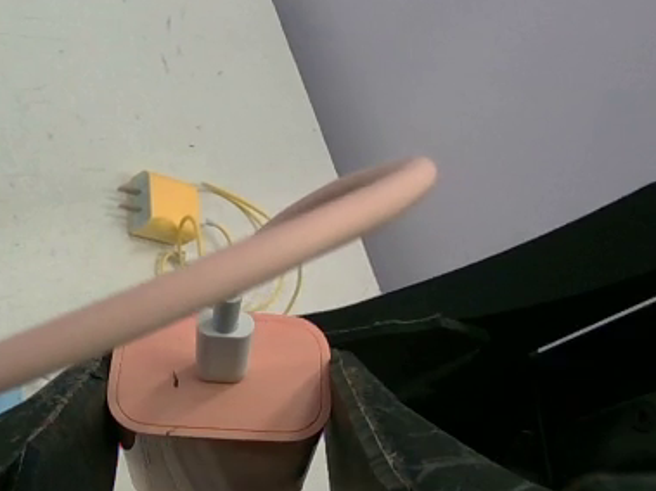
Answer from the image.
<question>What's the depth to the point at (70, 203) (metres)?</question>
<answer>0.421 metres.</answer>
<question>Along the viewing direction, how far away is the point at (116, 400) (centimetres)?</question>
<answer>12.2 centimetres.</answer>
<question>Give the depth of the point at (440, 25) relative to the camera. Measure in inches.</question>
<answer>26.1 inches.</answer>
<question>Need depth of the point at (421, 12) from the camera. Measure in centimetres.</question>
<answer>66.9 centimetres.</answer>
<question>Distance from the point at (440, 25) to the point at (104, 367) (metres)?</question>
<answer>0.601 metres.</answer>
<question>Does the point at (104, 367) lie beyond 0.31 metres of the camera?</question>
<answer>No.</answer>
